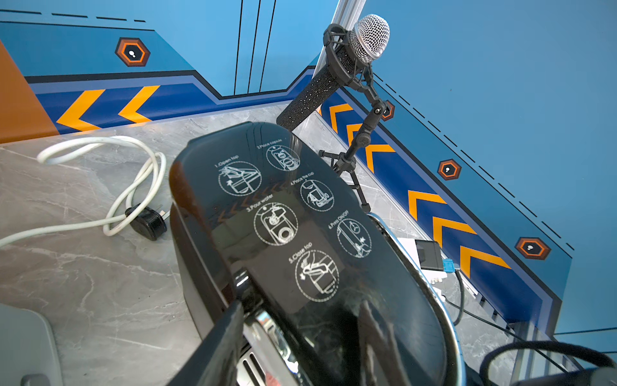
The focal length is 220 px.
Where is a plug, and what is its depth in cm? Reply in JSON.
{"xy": [148, 225], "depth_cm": 28.0}
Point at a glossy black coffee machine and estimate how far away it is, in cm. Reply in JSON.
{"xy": [288, 259], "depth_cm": 10.0}
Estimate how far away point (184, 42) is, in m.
0.39
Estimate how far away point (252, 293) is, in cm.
9.2
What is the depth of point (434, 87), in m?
0.46
